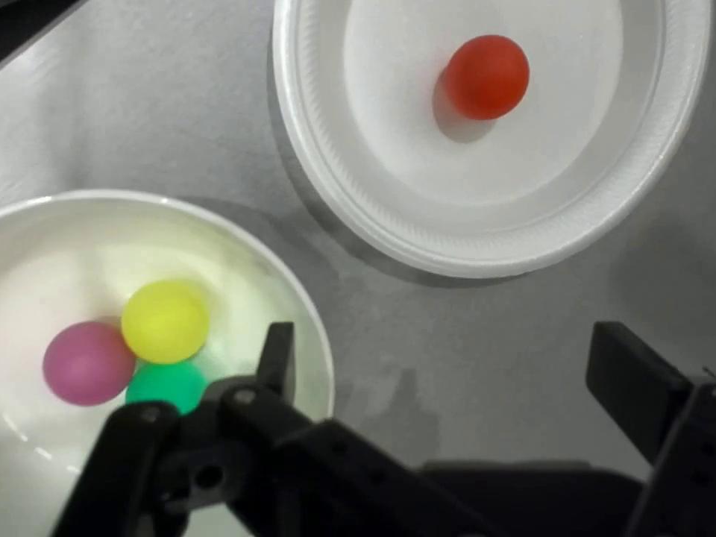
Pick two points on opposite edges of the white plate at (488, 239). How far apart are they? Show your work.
Actual size ≈ 20.5 cm
Opposite edges: (289, 139), (682, 139)
Apparent size = 682 - 289 = 393 px
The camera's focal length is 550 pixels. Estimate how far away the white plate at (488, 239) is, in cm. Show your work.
Distance = focal length * actual size / apparent size = 550 * 20.5 / 393 = 28.7 cm
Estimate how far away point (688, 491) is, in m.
0.081
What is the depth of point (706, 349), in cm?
36.8
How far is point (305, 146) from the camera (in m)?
0.263
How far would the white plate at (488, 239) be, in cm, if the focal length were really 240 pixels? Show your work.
Distance = focal length * actual size / apparent size = 240 * 20.5 / 393 = 12.5 cm
